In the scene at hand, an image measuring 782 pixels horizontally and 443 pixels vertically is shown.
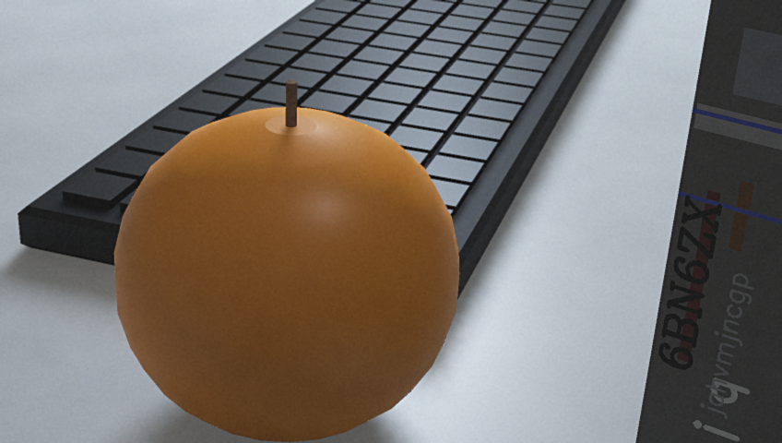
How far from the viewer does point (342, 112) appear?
436mm

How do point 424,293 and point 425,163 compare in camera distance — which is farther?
point 425,163

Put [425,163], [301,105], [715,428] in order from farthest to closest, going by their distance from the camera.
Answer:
1. [301,105]
2. [425,163]
3. [715,428]

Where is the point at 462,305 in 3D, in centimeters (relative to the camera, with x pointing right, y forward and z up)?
(2.0, 35.3, -2.4)

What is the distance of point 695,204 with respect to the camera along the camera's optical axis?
238 mm

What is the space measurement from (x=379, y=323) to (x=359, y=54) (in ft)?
0.823

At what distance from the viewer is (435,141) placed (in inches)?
16.37

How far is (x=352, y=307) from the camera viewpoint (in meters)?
0.253

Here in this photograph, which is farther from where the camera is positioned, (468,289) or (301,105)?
(301,105)

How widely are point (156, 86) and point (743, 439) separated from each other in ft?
1.026

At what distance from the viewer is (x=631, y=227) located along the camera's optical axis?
40.3cm

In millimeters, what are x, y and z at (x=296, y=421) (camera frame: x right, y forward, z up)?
(-20, 265, -43)

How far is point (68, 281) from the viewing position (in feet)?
1.159

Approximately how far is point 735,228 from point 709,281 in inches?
0.50

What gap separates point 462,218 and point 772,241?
0.486 feet

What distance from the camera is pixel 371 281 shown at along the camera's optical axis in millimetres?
255

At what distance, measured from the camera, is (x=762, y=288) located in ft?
0.776

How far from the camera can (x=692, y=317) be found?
24.7cm

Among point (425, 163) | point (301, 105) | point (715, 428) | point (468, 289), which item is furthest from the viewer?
point (301, 105)

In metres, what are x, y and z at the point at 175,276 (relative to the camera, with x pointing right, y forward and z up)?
(-0.044, 0.255, -0.011)

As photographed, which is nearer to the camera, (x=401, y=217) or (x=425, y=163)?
(x=401, y=217)

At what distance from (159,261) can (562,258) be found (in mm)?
159

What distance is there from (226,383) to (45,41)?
32.3 cm
